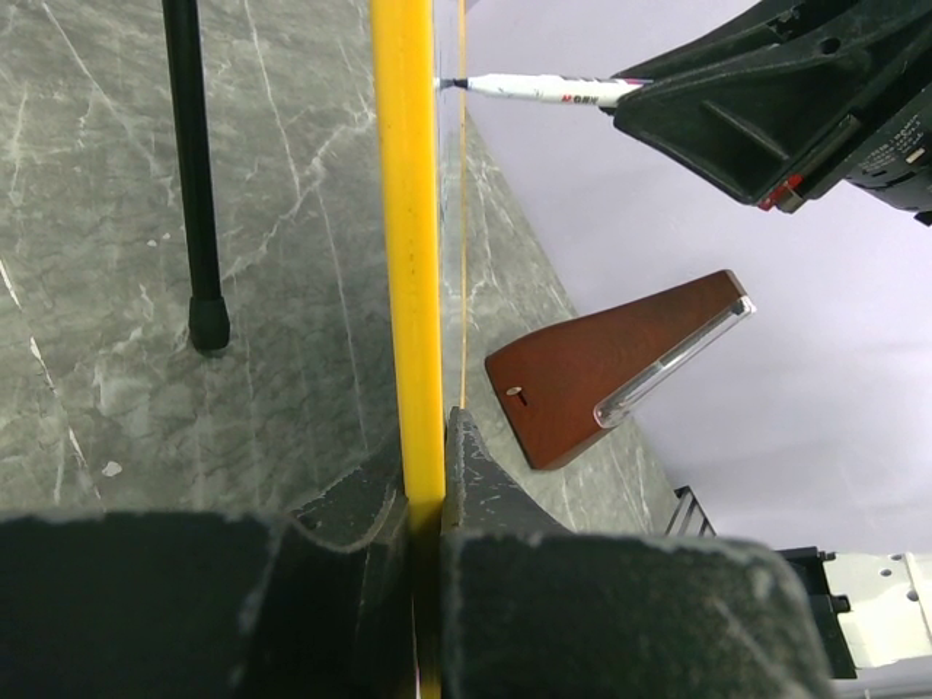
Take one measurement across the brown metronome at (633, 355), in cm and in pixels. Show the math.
Actual size ≈ 20.0 cm
Endpoints: (509, 418), (748, 298)
Apparent size = √((748 - 509)² + (418 - 298)²) = 267 px
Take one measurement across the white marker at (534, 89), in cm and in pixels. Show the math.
Actual size ≈ 6.9 cm
Endpoints: (456, 86), (628, 93)
Apparent size = √((628 - 456)² + (93 - 86)²) = 172 px
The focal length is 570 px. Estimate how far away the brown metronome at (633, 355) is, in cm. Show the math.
Distance from the camera = focal length · actual size / apparent size = 570 · 20.0 / 267 = 42.7 cm
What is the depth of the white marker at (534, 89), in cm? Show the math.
Distance from the camera = focal length · actual size / apparent size = 570 · 6.9 / 172 = 22.9 cm
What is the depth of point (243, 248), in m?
0.335
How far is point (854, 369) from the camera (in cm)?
62.5
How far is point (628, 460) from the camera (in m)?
0.634
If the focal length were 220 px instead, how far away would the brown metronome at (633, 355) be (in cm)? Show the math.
Distance from the camera = focal length · actual size / apparent size = 220 · 20.0 / 267 = 16.5 cm
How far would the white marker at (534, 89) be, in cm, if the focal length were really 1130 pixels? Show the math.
Distance from the camera = focal length · actual size / apparent size = 1130 · 6.9 / 172 = 45.3 cm
